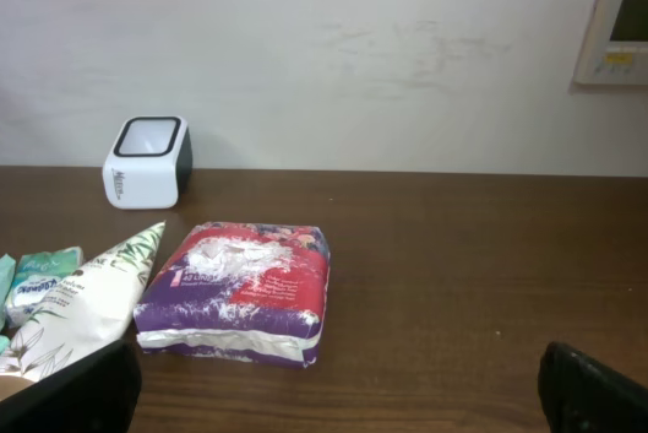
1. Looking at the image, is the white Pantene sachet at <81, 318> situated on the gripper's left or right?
left
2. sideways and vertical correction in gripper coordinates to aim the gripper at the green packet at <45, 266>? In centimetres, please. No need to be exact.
26 centimetres to the left and 12 centimetres down
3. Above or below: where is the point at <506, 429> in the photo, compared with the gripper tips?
below
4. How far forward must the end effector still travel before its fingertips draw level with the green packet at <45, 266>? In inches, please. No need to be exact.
9 inches
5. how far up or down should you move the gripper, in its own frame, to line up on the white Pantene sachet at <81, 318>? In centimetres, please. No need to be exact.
12 centimetres down
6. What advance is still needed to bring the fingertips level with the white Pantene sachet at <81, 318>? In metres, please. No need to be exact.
0.16 metres
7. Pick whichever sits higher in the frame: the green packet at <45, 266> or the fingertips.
the green packet at <45, 266>
